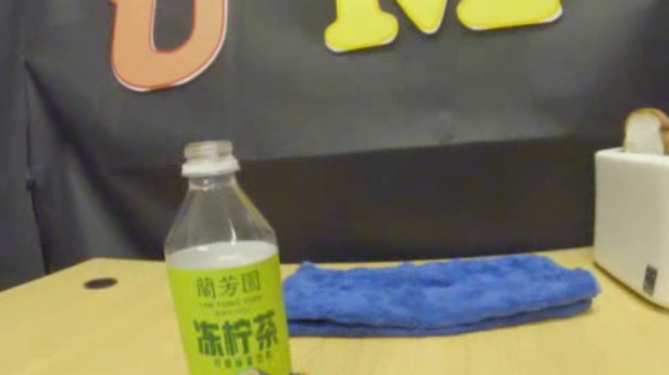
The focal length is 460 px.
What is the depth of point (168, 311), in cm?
55.2
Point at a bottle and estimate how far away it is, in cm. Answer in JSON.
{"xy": [219, 240], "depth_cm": 23.2}
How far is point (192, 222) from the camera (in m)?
0.239
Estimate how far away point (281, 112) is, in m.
0.733
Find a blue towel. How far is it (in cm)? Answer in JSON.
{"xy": [446, 297], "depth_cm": 45.5}
